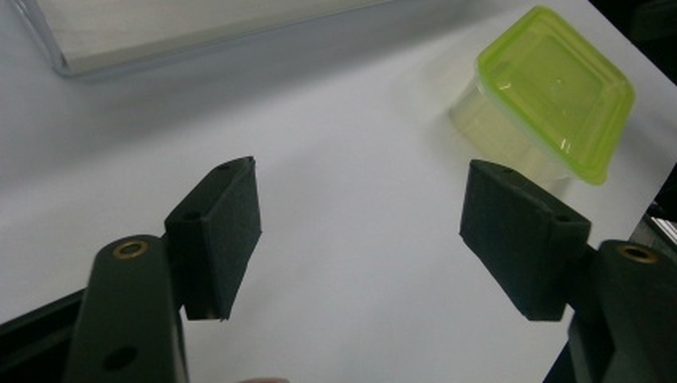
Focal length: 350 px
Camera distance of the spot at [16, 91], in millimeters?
164 mm

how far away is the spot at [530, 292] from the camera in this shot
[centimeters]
8.1 cm

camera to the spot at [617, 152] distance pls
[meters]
0.331 m

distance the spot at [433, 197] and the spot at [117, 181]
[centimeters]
17.8 cm

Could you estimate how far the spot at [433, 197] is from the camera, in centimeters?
22.7 cm

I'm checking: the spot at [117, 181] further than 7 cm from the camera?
yes

